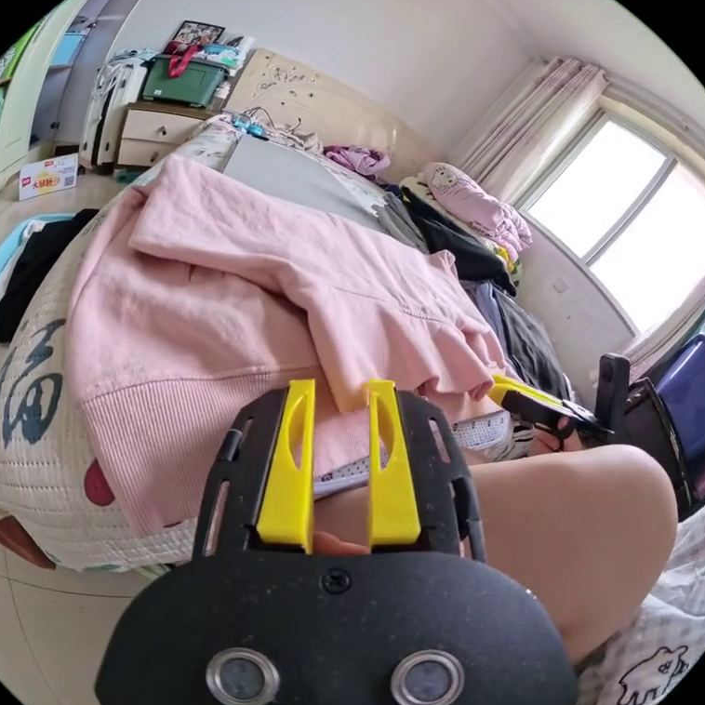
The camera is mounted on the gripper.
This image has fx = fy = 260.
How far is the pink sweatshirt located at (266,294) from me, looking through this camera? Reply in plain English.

Somewhere near 219mm.

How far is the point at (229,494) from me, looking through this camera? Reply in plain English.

Somewhere near 64mm.

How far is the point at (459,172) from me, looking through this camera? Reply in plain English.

Somewhere near 1600mm.

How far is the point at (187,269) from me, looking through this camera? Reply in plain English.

Somewhere near 204mm.

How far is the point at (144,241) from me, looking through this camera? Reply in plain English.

Somewhere near 181mm.

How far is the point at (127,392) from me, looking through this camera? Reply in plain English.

Somewhere near 110mm.

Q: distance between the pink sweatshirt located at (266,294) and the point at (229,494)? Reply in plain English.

Approximately 185mm.

